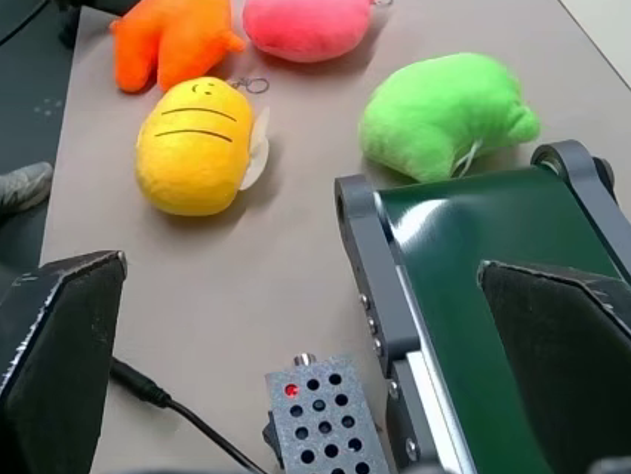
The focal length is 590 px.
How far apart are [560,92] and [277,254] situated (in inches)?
8.97

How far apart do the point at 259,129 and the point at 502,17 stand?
8.98 inches

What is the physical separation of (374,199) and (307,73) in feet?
0.631

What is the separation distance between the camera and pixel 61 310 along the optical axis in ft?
0.227

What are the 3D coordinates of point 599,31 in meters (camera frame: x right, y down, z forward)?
(0.207, -0.151, 0.449)

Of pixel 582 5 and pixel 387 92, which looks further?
pixel 582 5

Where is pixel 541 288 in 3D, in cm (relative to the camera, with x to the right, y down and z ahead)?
(3.2, 0.7, 8.7)

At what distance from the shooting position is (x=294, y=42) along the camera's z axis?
0.403 metres

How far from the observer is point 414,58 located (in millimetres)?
435

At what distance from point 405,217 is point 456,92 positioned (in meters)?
0.106

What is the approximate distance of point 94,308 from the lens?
8.1 centimetres

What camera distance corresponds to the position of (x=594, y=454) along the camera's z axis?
7.7cm

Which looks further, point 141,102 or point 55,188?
point 141,102

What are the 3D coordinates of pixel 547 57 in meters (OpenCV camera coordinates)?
(0.164, -0.128, 0.433)

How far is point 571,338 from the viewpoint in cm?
8.0

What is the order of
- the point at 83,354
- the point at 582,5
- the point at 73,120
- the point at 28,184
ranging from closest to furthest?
the point at 83,354
the point at 73,120
the point at 582,5
the point at 28,184

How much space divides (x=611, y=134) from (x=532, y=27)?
0.119 meters

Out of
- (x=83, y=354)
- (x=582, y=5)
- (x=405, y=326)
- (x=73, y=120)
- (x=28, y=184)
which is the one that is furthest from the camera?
(x=28, y=184)

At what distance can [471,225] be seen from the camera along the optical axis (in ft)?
0.868

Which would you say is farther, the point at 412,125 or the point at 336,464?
the point at 412,125

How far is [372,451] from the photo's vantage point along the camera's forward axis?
24.0 cm

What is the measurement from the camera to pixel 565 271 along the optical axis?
86 millimetres

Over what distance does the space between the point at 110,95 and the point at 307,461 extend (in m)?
0.309
